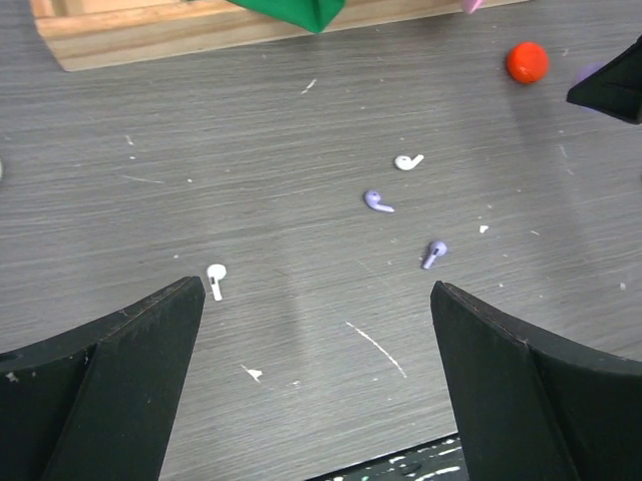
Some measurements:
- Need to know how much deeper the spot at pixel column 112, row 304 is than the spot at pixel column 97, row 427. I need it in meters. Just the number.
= 0.26
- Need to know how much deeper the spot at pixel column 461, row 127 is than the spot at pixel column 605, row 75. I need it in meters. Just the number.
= 0.10
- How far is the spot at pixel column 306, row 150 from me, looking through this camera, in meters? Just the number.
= 0.40
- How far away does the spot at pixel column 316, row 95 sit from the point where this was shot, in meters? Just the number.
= 0.41
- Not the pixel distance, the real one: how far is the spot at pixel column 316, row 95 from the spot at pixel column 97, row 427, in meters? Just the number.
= 0.39
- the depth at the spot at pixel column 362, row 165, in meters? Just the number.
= 0.41
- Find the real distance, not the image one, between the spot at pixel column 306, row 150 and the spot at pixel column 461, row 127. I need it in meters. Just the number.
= 0.18
